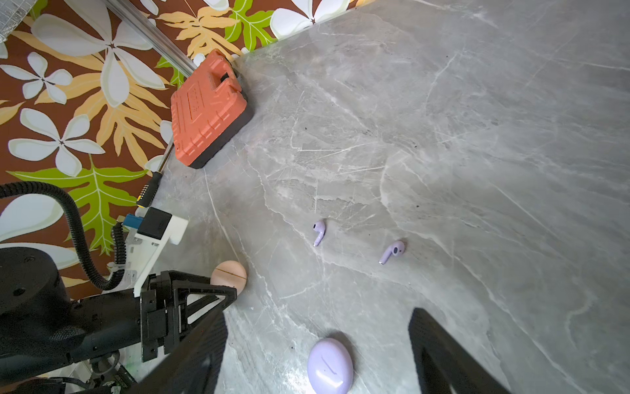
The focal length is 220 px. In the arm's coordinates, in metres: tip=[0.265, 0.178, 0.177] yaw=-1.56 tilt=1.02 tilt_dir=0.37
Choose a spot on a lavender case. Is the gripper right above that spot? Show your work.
Lavender case: at (330, 367)
Going straight down, the gripper lands at: (395, 319)
Error right in the image ≈ -0.064 m
Error up in the image ≈ -0.040 m
Image right, in the arm's axes = (cos(yaw), sin(yaw)) = (cos(-1.56), sin(-1.56)) = (0.011, -1.000)
Image up, in the arm's axes = (-sin(yaw), cos(yaw)) = (1.000, 0.011)
Move = error right × image right + error up × image up = -0.064 × (0.011, -1.000) + (-0.040) × (1.000, 0.011) = (-0.041, 0.064) m
Goal = tip + move = (0.265, 0.178) + (-0.041, 0.064) = (0.224, 0.242) m
Length of the move = √((-0.041)² + 0.064²) = 0.076 m
Lined up (within 0.02 m)? 0.076 ≥ 0.02, so no
